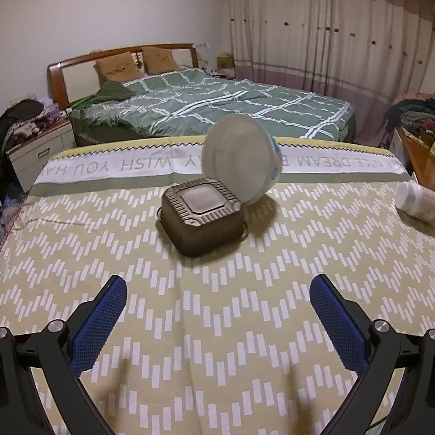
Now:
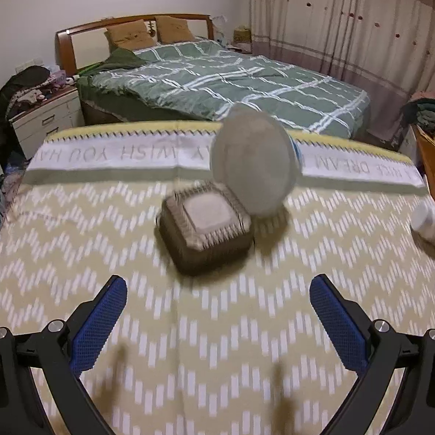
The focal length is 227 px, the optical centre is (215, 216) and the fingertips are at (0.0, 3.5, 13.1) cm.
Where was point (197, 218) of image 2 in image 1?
[193, 203]
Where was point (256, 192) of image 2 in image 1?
[244, 185]
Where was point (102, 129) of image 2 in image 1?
[103, 147]
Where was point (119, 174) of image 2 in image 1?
[121, 183]
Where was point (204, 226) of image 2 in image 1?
[199, 210]
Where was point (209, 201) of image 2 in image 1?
[203, 191]
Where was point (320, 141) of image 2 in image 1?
[301, 144]
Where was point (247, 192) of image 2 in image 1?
[236, 186]
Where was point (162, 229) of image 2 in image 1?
[163, 220]
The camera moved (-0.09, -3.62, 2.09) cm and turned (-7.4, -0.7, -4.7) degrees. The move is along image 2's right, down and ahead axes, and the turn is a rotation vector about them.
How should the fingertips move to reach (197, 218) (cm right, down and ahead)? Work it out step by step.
Same point in image 1: (193, 203)
Lens distortion: small
Without the rotation = (193, 203) rotated by (7.4, 0.7, 4.7) degrees = (198, 172)
Shift in y = 172 - 218 = -46 px
Pixels from centre = 172 - 216 = -44 px
Depth = (focal length * move down - pixels from centre * move ahead) / shift = (227 * (-3.62) - (-44) * 2.09) / (-46) = (-821.74 - (-91.96)) / (-46) = -729.78 / (-46) = 15.9 cm
Right of the camera = (x - centre x) * depth / focal length = (197 - 215) * 15.9 / 227 = -1.3 cm
Down from the camera = (y - centre y) * depth / focal length = (218 - 216) * 15.9 / 227 = 0.1 cm
From the fingertips = (right, down, depth) - fingertips = (-1.3, 0.1, 15.9) - (0.0, 3.5, 13.1) = (-1.3, -3.4, 2.8) cm
Between the fingers? no
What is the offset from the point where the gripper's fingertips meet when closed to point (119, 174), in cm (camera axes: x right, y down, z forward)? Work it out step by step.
Same point in image 1: (121, 183)
Lens distortion: small
Without the rotation = (121, 183) rotated by (7.4, 0.7, 4.7) degrees = (126, 145)
Shift in y = 145 - 174 = -29 px
Pixels from centre = 145 - 216 = -71 px
Depth = (focal length * move down - pixels from centre * move ahead) / shift = (227 * (-3.62) - (-71) * 2.09) / (-29) = (-821.74 - (-148.39)) / (-29) = -673.35 / (-29) = 23.2 cm
Right of the camera ~ -10.6 cm
Down from the camera ~ -4.6 cm
From the fingertips = (right, down, depth) - fingertips = (-10.6, -4.6, 23.2) - (0.0, 3.5, 13.1) = (-10.6, -8.1, 10.1) cm
Between the fingers? no
